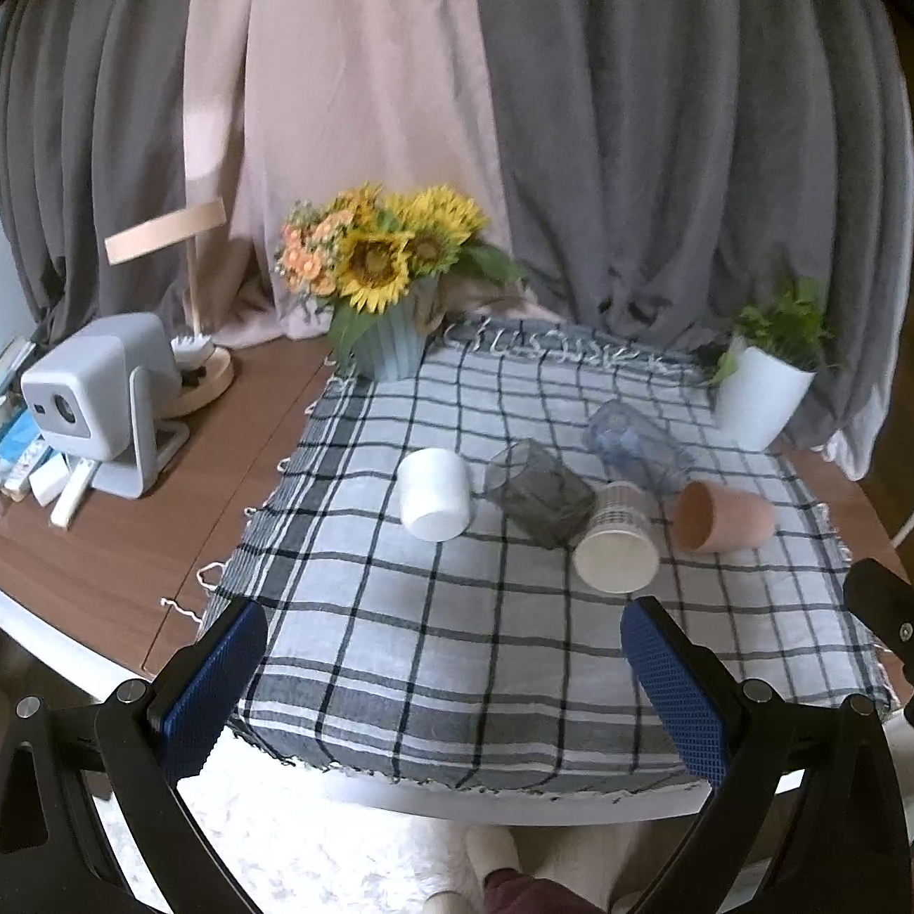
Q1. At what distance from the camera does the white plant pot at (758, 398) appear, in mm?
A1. 471 mm

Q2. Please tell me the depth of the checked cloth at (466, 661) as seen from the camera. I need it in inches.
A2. 12.3 in

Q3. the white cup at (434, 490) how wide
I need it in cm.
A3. 6.2 cm

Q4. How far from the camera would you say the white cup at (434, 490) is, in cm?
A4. 37.1 cm

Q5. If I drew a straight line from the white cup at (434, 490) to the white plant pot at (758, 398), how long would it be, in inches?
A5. 18.4 in

